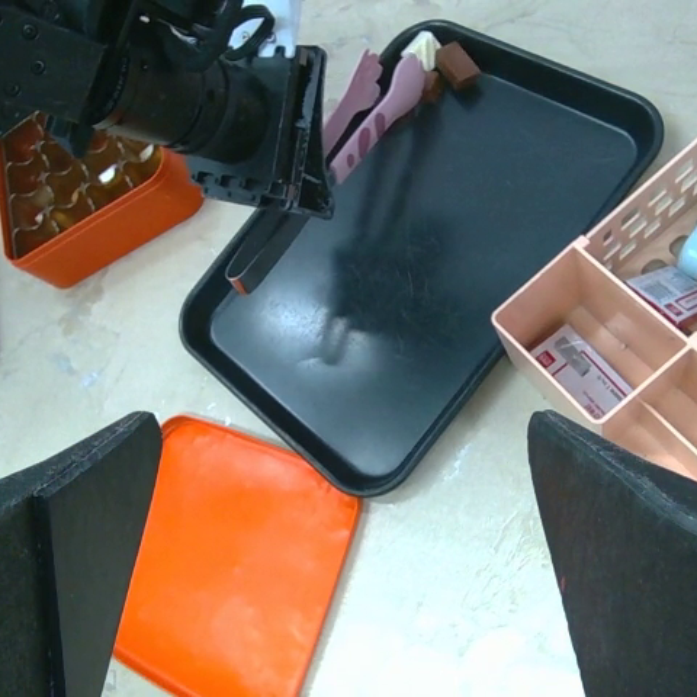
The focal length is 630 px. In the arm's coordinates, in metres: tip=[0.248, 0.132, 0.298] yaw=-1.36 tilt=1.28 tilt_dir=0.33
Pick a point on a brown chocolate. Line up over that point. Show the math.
Brown chocolate: pixel (453, 61)
Spot straight below the gripper: (514, 533)
Gap right in the picture ≈ -0.010 m
Gap up in the picture ≈ 0.361 m
Picture right, in the arm's axes = (cos(yaw), sin(yaw)) = (cos(-1.36), sin(-1.36)) = (0.209, -0.978)
Picture up, in the arm's axes = (-sin(yaw), cos(yaw)) = (0.978, 0.209)
Move = gap right * picture right + gap up * picture up = -0.010 * (0.209, -0.978) + 0.361 * (0.978, 0.209) = (0.351, 0.085) m
New position = tip + move = (0.248, 0.132) + (0.351, 0.085) = (0.599, 0.217) m
Length of the move = sqrt(0.351^2 + 0.085^2) = 0.361 m
Lined up to begin with (within 0.02 m)? 0.361 >= 0.02, so no
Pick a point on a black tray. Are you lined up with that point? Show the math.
Black tray: pixel (356, 347)
Spot straight below the gripper: (514, 533)
Gap right in the picture ≈ -0.104 m
Gap up in the picture ≈ 0.140 m
Picture right, in the arm's axes = (cos(yaw), sin(yaw)) = (cos(-1.36), sin(-1.36)) = (0.209, -0.978)
Picture up, in the arm's axes = (-sin(yaw), cos(yaw)) = (0.978, 0.209)
Move = gap right * picture right + gap up * picture up = -0.104 * (0.209, -0.978) + 0.140 * (0.978, 0.209) = (0.115, 0.131) m
New position = tip + move = (0.248, 0.132) + (0.115, 0.131) = (0.363, 0.263) m
Length of the move = sqrt(0.115^2 + 0.131^2) = 0.174 m
Lined up (within 0.02 m)? 0.174 >= 0.02, so no
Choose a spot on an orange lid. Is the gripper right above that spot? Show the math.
Orange lid: pixel (249, 529)
Spot straight below the gripper: (514, 533)
Gap right in the picture ≈ -0.190 m
Gap up in the picture ≈ 0.009 m
Picture right, in the arm's axes = (cos(yaw), sin(yaw)) = (cos(-1.36), sin(-1.36)) = (0.209, -0.978)
Picture up, in the arm's axes = (-sin(yaw), cos(yaw)) = (0.978, 0.209)
Move = gap right * picture right + gap up * picture up = -0.190 * (0.209, -0.978) + 0.009 * (0.978, 0.209) = (-0.031, 0.188) m
New position = tip + move = (0.248, 0.132) + (-0.031, 0.188) = (0.217, 0.320) m
Length of the move = sqrt((-0.031)^2 + 0.188^2) = 0.191 m
Lined up (within 0.02 m)? 0.191 >= 0.02, so no
